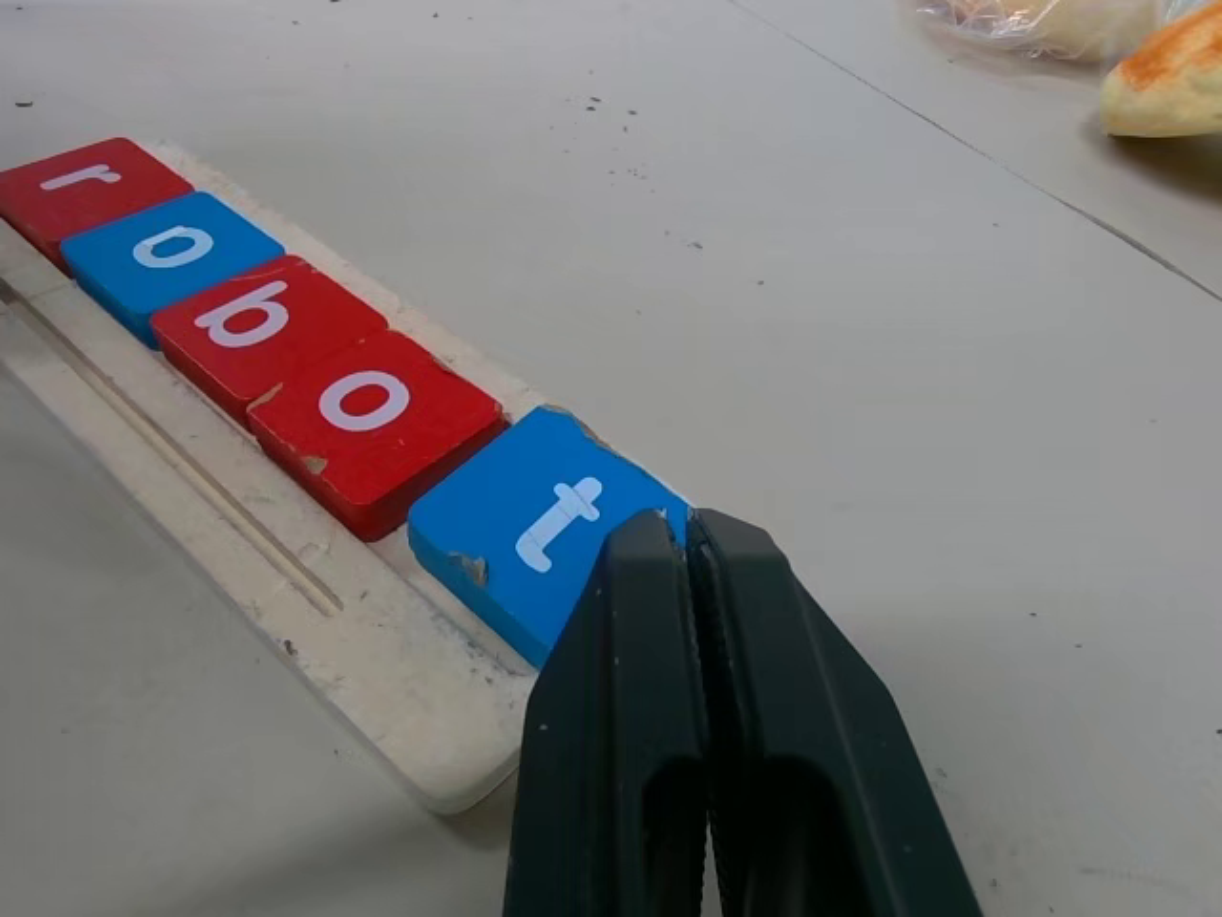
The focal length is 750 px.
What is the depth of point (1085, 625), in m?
0.11
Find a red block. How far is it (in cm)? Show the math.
Location: (375, 421)
Endpoints: (303, 486), (438, 362)
Span in the image = sqrt((438 - 303)^2 + (486 - 362)^2) = 183 px
Actual span ≈ 3.1 cm
Distance from the camera = focal length * actual span / span in the image = 750 * 3.1 / 183 = 12.7 cm
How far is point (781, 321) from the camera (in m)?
0.16
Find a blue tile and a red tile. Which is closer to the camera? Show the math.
Blue tile: at (531, 507), depth ≈ 10.9 cm
Red tile: at (256, 329), depth ≈ 13.4 cm
Depths: 10.9 < 13.4
Closer: blue tile
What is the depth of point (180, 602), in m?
0.11
